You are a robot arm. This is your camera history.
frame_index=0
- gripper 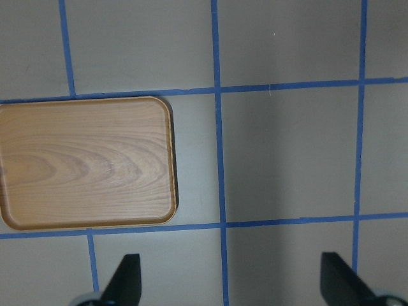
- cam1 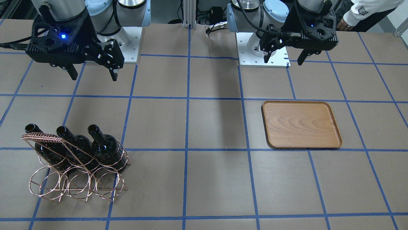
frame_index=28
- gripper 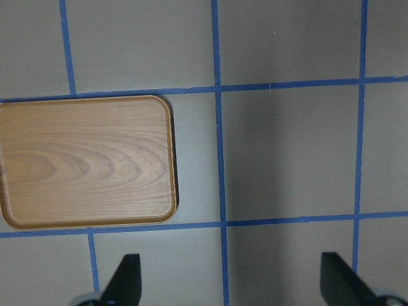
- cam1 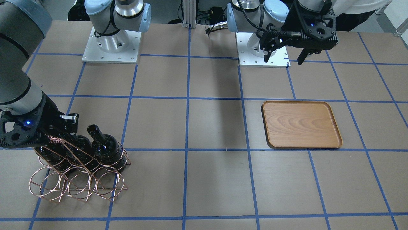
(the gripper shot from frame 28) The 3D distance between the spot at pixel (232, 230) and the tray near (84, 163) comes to 29.0 centimetres.
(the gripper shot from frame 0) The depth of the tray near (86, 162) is 51.3 centimetres.
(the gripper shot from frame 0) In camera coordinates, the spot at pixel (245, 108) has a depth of 50.1 centimetres.
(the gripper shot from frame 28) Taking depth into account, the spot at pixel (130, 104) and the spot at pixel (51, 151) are 16.1 centimetres apart.
